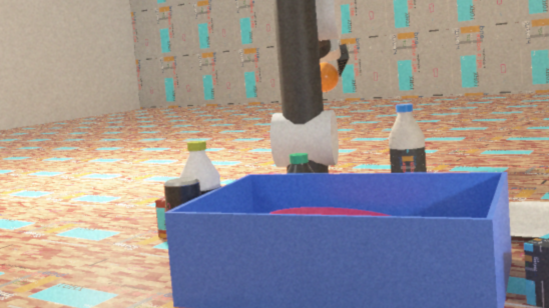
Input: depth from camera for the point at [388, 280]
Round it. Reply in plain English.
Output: I'd estimate 29 inches.
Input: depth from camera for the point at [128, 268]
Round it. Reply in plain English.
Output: I'd estimate 40 inches.
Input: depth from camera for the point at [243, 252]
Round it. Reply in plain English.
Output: I'd estimate 32 inches.
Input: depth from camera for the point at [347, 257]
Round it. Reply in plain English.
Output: I'd estimate 30 inches.
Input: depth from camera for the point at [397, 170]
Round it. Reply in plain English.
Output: I'd estimate 49 inches.
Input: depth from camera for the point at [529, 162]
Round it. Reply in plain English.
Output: I'd estimate 65 inches.
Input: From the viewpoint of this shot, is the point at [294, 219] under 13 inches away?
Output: No.
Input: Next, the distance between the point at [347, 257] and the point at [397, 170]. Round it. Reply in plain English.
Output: approx 21 inches
